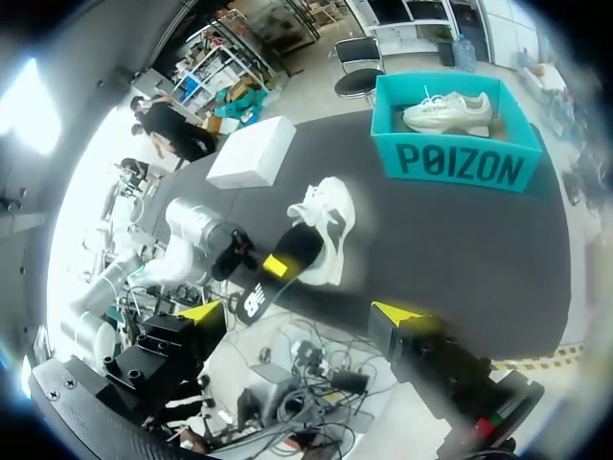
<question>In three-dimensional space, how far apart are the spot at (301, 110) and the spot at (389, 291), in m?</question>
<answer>2.54 metres.</answer>
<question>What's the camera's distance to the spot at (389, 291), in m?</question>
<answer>0.40 metres.</answer>
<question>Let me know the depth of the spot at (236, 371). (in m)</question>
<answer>1.39 metres.</answer>
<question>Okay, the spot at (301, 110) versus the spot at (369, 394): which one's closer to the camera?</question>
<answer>The spot at (369, 394).</answer>
